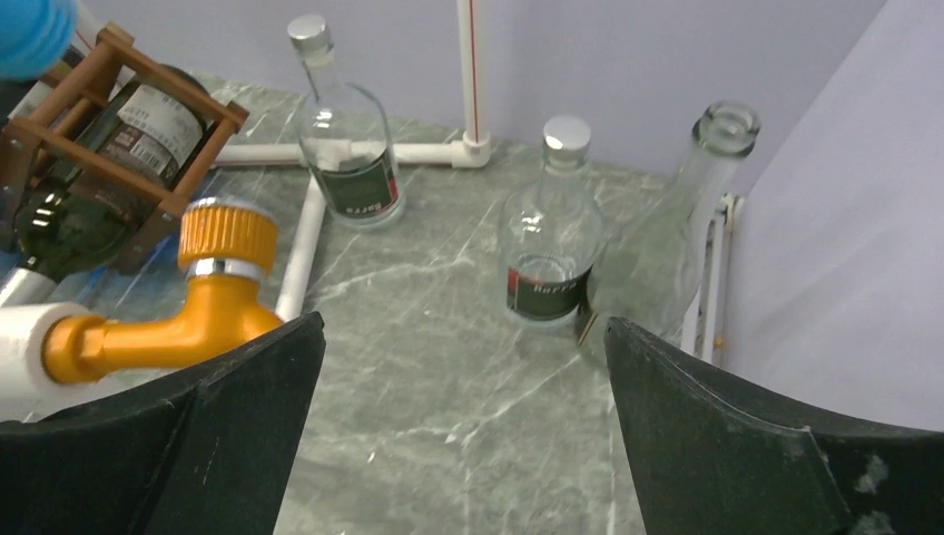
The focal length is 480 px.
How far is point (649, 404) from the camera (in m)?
0.108
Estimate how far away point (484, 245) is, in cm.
56.6
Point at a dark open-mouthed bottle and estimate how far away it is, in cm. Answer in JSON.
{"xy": [84, 214], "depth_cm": 38.8}
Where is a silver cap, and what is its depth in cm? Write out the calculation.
Pixel: (310, 33)
Endpoints: (292, 40), (328, 29)
Span in the image = √((328 − 292)² + (40 − 29)²) = 38 px
Actual span ≈ 3.0 cm
Distance = focal length × actual span ÷ span in the image = 480 × 3.0 ÷ 38 = 37.9 cm
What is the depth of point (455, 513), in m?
0.423
